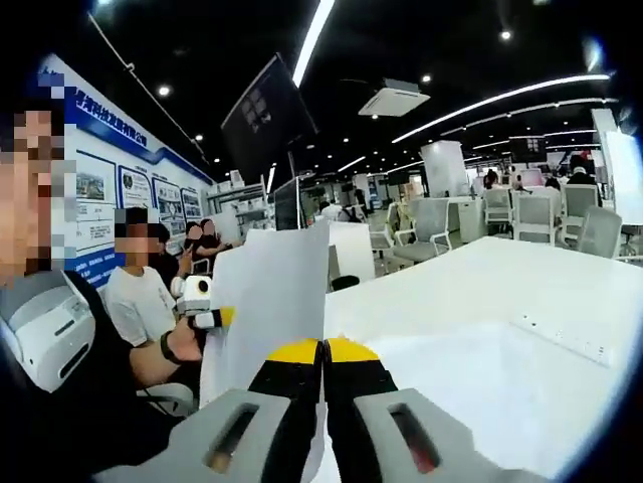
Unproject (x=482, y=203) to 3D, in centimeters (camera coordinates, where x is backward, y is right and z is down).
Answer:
(-264.2, 258.5, -65.6)

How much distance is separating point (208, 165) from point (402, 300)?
5523 mm

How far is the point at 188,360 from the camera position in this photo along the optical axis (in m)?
0.29

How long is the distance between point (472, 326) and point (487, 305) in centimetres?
9.5

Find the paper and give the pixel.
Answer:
[266,311]

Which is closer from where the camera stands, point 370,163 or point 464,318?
point 464,318

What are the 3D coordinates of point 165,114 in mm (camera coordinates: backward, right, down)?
(-2002, -2290, -1904)

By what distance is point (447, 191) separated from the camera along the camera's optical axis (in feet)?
17.71

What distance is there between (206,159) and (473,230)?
5.77 metres

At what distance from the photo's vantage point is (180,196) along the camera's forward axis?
9.547ft

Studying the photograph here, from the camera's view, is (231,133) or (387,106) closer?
(231,133)

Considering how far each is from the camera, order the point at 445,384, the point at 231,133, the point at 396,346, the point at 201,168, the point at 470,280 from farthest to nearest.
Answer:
the point at 201,168
the point at 231,133
the point at 470,280
the point at 396,346
the point at 445,384

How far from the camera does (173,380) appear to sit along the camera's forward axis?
0.38 meters

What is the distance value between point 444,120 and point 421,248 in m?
3.78

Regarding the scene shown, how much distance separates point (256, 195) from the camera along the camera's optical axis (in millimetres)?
4797

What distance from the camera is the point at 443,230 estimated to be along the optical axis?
2.11 metres

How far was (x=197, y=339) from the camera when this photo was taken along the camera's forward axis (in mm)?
302

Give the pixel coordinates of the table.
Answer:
[502, 332]

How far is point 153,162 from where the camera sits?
197.4 centimetres
